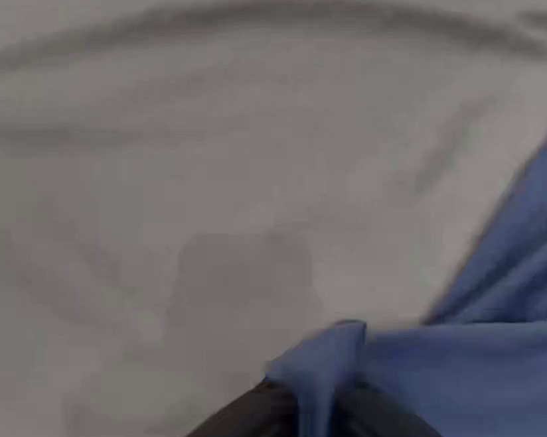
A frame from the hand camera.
Point column 518, row 101 appears at a camera distance of 20.8cm.
Behind point column 208, row 195, at a greater camera distance, sits point column 425, row 114, by 2.8cm.
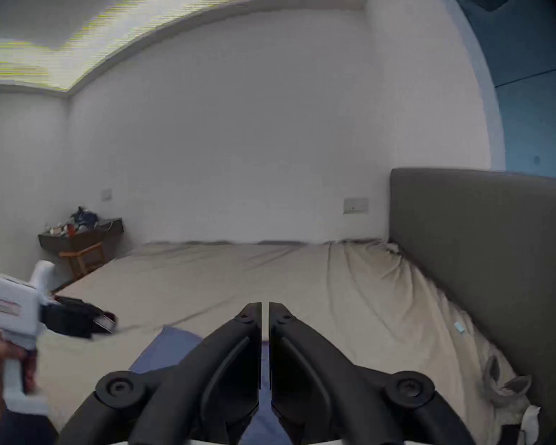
Point column 238, row 139 appears at a camera distance of 129.2cm.
Behind point column 329, row 263, at a greater camera distance, sits point column 132, row 89, by 16.9cm.
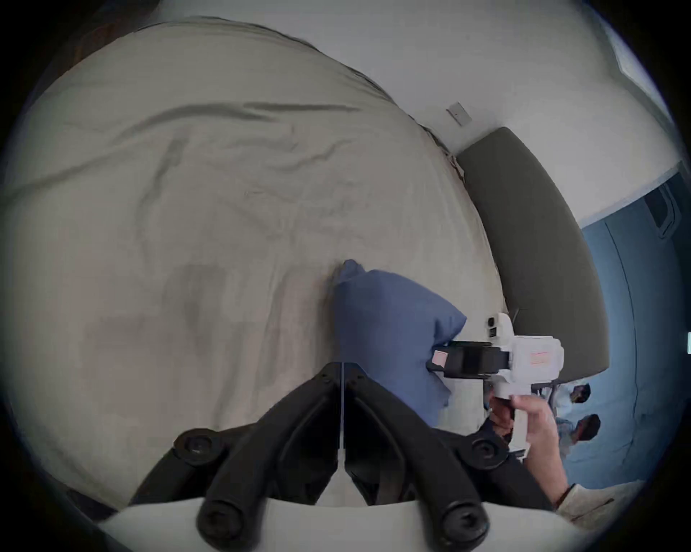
Point column 372, row 260 appears at a camera distance of 27.2cm.
Behind point column 201, row 330, at a greater camera distance, sits point column 208, row 196, by 2.9cm.
